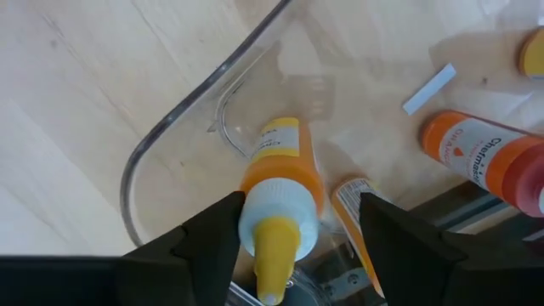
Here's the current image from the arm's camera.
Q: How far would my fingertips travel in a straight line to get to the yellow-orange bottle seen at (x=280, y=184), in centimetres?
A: 2.0 centimetres
